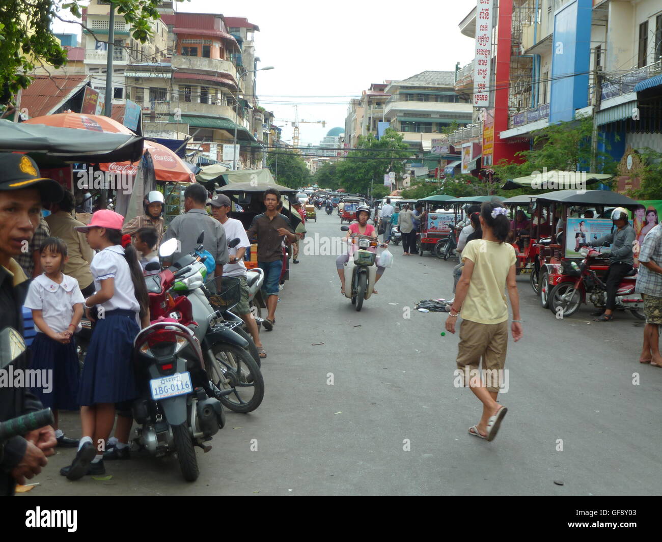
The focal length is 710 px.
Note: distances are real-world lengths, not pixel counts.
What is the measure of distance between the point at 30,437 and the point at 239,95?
2881 inches

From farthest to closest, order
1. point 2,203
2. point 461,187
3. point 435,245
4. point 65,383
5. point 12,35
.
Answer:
point 461,187
point 435,245
point 12,35
point 65,383
point 2,203

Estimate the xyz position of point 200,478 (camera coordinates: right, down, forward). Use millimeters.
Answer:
(-873, 1391, 4730)

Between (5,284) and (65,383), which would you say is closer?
(5,284)

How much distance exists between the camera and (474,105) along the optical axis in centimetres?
3628

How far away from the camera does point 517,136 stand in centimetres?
3269

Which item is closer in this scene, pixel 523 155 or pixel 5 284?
pixel 5 284

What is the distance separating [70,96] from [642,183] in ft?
43.0

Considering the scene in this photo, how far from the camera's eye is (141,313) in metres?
5.03

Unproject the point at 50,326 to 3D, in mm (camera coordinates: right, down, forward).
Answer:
(-2067, 409, 5199)

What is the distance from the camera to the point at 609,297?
12.2 meters

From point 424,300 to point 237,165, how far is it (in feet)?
161

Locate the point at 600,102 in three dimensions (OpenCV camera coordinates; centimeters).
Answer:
(800, -502, 2092)

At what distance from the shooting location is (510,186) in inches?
881

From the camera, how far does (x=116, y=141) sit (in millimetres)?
6621

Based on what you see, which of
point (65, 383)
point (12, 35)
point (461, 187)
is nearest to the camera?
point (65, 383)

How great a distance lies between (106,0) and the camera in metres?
9.52

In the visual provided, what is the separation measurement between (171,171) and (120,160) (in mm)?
6095

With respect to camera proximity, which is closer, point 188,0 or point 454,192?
point 188,0

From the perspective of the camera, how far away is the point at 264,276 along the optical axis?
10039 mm

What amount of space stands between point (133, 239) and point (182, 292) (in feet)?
3.83

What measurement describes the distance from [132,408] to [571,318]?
32.0 ft

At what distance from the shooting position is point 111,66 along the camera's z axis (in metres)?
16.7
